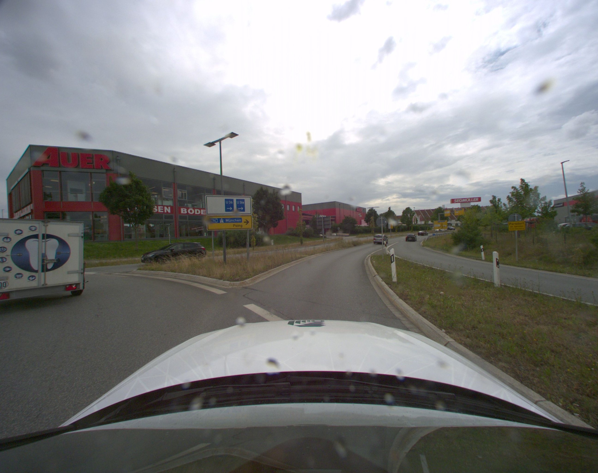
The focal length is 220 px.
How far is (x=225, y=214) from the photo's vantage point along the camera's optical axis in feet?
34.9

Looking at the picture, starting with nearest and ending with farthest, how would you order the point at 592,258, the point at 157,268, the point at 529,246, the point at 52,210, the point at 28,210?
the point at 157,268 → the point at 592,258 → the point at 529,246 → the point at 52,210 → the point at 28,210

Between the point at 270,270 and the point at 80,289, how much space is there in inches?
239

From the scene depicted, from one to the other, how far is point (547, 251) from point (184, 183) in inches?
932

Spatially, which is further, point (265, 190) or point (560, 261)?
point (265, 190)

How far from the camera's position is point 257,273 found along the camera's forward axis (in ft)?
29.9

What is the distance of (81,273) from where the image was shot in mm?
5624

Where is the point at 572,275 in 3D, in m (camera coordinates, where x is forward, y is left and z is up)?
(9.47, -11.40, -1.67)

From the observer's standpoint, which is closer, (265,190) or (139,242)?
(139,242)

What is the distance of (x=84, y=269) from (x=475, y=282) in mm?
10892

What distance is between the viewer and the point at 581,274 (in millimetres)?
9539

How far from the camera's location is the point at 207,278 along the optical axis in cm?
850

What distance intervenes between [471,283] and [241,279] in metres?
7.32

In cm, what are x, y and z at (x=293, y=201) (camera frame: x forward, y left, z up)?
(5726, 258, 836)

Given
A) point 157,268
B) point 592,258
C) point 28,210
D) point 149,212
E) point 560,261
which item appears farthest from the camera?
point 28,210

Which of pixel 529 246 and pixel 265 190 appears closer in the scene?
pixel 529 246

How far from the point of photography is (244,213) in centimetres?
1096

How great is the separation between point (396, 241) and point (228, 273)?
130 feet

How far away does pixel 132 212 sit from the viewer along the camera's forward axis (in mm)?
23137

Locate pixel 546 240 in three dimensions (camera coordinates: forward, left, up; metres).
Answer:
(18.44, -20.08, -0.43)

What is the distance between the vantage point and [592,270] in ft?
37.3

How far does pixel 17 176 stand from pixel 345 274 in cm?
4802

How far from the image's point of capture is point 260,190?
3940 cm
